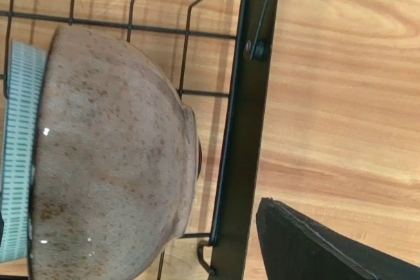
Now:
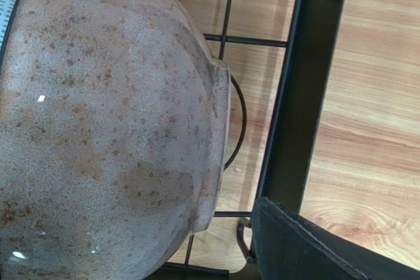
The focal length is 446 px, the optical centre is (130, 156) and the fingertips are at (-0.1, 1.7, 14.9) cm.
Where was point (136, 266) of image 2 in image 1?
[136, 258]
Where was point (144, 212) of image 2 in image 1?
[145, 211]
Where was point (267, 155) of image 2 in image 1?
[219, 185]
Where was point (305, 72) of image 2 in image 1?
[245, 116]
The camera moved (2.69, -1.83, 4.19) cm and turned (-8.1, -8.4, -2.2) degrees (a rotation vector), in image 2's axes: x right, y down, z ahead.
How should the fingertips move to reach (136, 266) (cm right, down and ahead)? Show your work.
Same point in image 1: (136, 258)
Lens distortion: small
Without the rotation = (136, 258) rotated by (8.1, 8.4, 2.2) degrees = (199, 195)
Parallax in y = 195 − 266 = -71 px
Pixels from centre = 195 − 156 = 39 px
Depth = (focal length × move down − pixels from centre × move ahead) / parallax = (446 × (-1.83) − 39 × 4.19) / (-71) = (-816.18 − 163.41) / (-71) = -979.59 / (-71) = 13.8 cm
Right of the camera = (x − centre x) × depth / focal length = (136 − 130) × 13.8 / 446 = 0.2 cm
Down from the camera = (y − centre y) × depth / focal length = (266 − 156) × 13.8 / 446 = 3.4 cm
Offset = (right, down, depth) − fingertips = (0.2, 3.4, 13.8) − (-0.1, 1.7, 14.9) = (0.3, 1.7, -1.1) cm
Would closing now pinch that exact spot? yes
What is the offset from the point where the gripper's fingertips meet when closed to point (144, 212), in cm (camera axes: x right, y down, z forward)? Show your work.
Same point in image 1: (145, 211)
Lens distortion: small
Without the rotation = (145, 211) rotated by (8.1, 8.4, 2.2) degrees = (210, 150)
Parallax in x = 210 − 144 = 66 px
Pixels from centre = 210 − 130 = 80 px
Depth = (focal length × move right − pixels from centre × move ahead) / parallax = (446 × 2.69 − 80 × 4.19) / 66 = (1199.74 − 335.2) / 66 = 864.54 / 66 = 13.1 cm
Right of the camera = (x − centre x) × depth / focal length = (144 − 130) × 13.1 / 446 = 0.4 cm
Down from the camera = (y − centre y) × depth / focal length = (212 − 156) × 13.1 / 446 = 1.6 cm
Offset = (right, down, depth) − fingertips = (0.4, 1.6, 13.1) − (-0.1, 1.7, 14.9) = (0.5, -0.1, -1.8) cm
Would closing now pinch that exact spot? maybe
